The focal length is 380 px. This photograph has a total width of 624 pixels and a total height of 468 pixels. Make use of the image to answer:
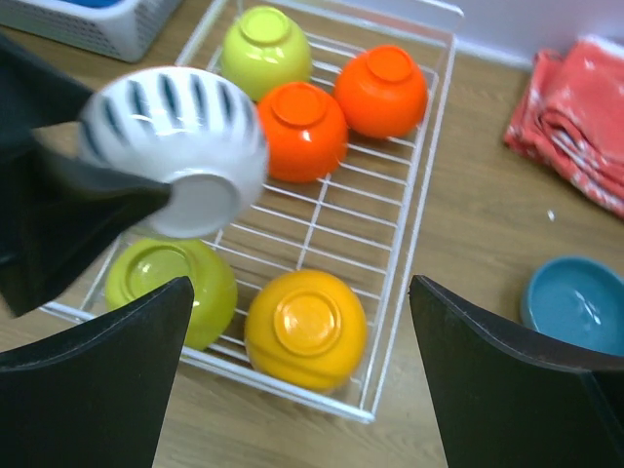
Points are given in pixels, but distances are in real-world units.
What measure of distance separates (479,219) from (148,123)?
38.7 centimetres

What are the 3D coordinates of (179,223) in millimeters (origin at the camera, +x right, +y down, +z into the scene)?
(-78, -7, 220)

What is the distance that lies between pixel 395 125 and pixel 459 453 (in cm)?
36.8

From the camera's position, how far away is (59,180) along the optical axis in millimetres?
118

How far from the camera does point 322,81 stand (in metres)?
0.513

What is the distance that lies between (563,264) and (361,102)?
272mm

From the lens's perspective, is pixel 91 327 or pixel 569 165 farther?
pixel 569 165

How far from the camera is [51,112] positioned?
18.6cm

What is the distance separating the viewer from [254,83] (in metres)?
0.420

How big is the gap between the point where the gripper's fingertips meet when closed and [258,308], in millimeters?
173

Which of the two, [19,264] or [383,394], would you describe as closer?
[19,264]

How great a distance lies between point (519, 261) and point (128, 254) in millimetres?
406

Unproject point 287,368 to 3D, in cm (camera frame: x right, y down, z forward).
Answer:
(-2.1, 10.1, 29.2)

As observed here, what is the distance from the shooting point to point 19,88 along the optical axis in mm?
167

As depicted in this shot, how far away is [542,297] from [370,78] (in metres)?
0.298

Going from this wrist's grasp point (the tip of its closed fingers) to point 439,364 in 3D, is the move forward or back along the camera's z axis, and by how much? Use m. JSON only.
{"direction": "back", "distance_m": 0.035}

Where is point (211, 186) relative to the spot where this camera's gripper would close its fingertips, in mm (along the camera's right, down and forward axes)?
(-49, -46, 56)

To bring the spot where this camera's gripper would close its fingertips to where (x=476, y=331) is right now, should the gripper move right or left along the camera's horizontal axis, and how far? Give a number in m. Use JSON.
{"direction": "right", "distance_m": 0.044}

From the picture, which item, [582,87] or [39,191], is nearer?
[39,191]

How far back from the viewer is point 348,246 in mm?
429

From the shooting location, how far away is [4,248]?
4.57 inches

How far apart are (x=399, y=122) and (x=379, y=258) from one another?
15.1 cm

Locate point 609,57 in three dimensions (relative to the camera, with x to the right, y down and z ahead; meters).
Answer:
(0.378, -0.229, 0.485)

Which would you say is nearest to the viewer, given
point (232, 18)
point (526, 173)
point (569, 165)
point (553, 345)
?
point (553, 345)

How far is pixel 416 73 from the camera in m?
0.407

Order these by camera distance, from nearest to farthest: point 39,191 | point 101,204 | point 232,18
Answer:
point 39,191 → point 101,204 → point 232,18

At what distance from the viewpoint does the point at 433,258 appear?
1.409 ft
